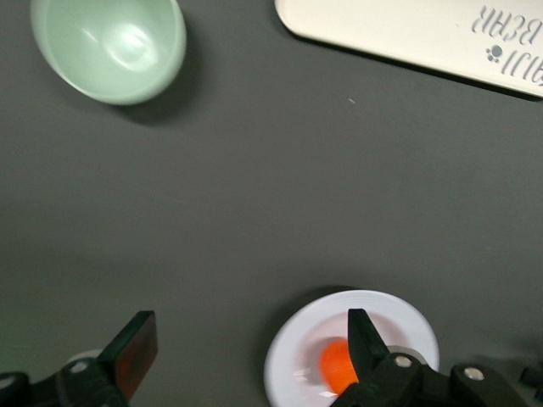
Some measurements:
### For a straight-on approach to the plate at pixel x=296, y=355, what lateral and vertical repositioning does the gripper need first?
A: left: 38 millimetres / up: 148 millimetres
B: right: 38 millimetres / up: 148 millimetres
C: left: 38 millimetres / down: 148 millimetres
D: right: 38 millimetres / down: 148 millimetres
D

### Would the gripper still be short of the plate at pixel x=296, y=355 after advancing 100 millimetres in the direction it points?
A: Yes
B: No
A

